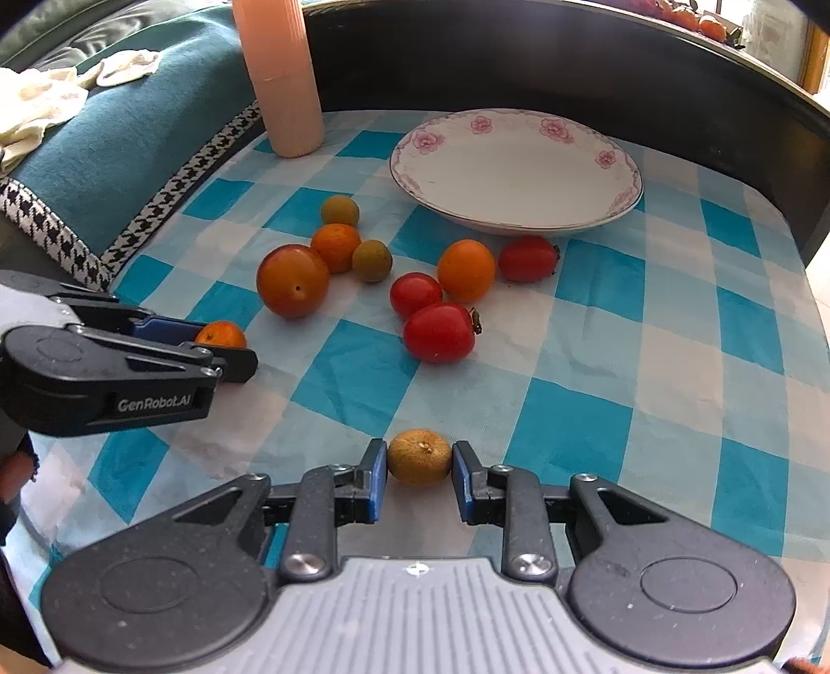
- With respect to the flowered plate @ (x=499, y=171), is the small orange @ (x=220, y=333) on the right or the left as seen in the photo?
- left
- To reach the small yellow fruit @ (x=419, y=457), which way would the small orange @ (x=220, y=333) need to slide across the image, right or left?
- right
- The direction from the small orange @ (x=220, y=333) to the small yellow fruit @ (x=419, y=457) in the image: down or up?
- down
- So the gripper opens to 10 mm. Is the orange fruit @ (x=465, y=265) narrow enough for it? True or false?
- false
- If the robot picked up the orange fruit @ (x=465, y=265) and carried it to the small yellow fruit @ (x=419, y=457), would that object end up farther from the camera or closer to it than where it started?
- closer
- Which side of the image would the orange fruit @ (x=465, y=265) move toward on its way to the small orange @ (x=220, y=333), the left or the right?
- left
